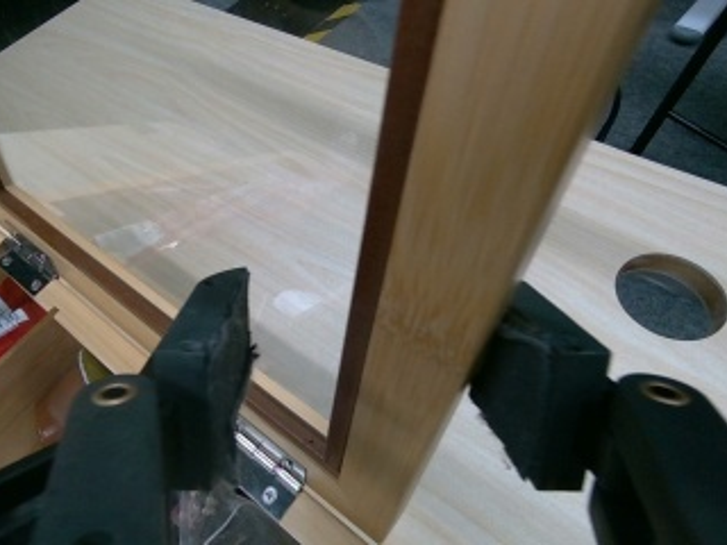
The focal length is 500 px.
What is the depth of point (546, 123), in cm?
4.7
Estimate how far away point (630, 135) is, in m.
1.116
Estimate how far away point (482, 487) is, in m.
0.212
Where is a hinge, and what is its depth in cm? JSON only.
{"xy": [271, 473], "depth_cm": 15.5}
